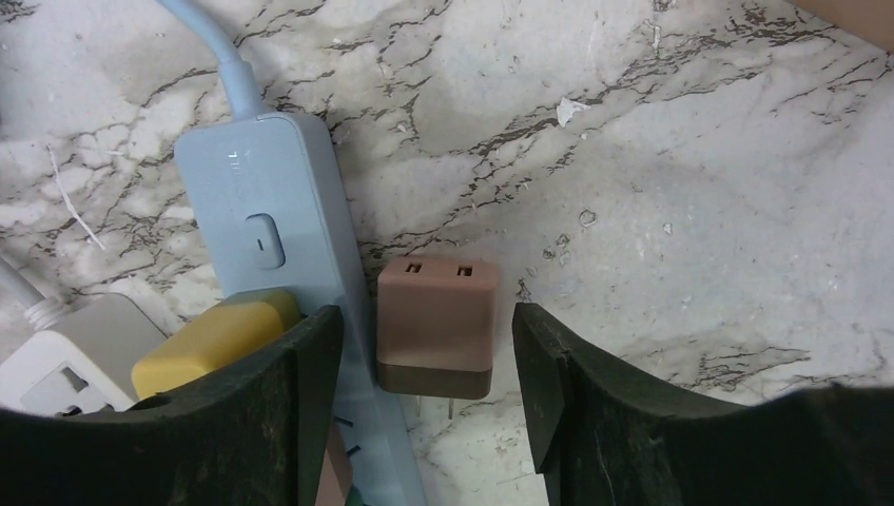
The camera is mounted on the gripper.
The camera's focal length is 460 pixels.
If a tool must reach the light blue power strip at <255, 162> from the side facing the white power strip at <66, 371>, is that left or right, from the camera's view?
left
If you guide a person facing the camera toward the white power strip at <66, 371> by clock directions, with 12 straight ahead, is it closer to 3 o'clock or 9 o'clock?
3 o'clock
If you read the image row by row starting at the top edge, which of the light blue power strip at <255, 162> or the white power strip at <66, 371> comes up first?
the light blue power strip
